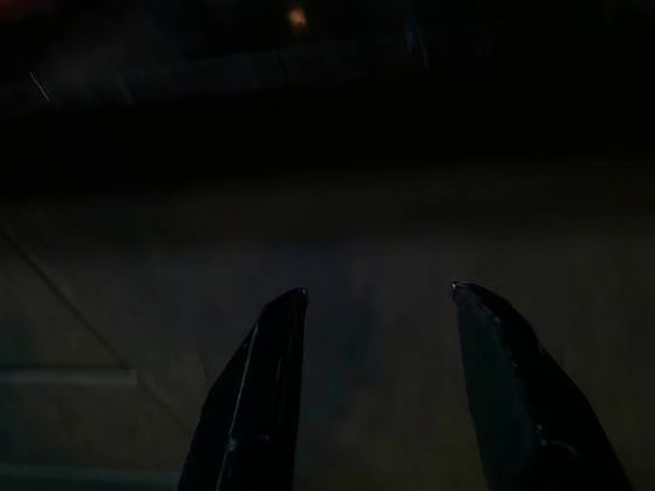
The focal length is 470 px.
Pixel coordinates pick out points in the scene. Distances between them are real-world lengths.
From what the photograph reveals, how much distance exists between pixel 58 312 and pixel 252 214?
0.611 ft

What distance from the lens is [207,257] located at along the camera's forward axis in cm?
27.0

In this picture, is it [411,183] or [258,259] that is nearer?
[411,183]

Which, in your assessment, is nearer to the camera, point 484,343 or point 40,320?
point 484,343

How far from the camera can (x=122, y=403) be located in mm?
421

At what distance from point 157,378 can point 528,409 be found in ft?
1.184

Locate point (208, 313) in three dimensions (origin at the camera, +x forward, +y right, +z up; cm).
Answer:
(30.7, -7.6, -4.4)

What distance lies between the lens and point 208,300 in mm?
297

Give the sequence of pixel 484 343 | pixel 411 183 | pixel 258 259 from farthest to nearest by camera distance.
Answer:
1. pixel 258 259
2. pixel 411 183
3. pixel 484 343

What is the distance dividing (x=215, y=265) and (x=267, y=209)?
5.8 cm

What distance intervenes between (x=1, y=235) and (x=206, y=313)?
0.422 feet

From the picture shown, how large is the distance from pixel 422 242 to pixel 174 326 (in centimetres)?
18.2

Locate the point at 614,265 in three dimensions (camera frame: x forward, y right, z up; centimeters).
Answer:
(23.2, 14.5, -1.0)

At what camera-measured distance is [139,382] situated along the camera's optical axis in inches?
15.35

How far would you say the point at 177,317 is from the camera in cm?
31.5

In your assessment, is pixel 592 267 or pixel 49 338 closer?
pixel 592 267

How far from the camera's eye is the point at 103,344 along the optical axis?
355 mm

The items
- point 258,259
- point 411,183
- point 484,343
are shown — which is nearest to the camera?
point 484,343

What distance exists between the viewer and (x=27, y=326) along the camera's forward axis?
13.98 inches

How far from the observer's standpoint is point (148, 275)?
0.290 m

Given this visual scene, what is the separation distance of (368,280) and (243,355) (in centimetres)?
18.2

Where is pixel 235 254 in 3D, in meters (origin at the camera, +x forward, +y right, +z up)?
(0.265, -0.051, -0.005)

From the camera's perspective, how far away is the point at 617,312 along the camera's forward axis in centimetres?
25.6
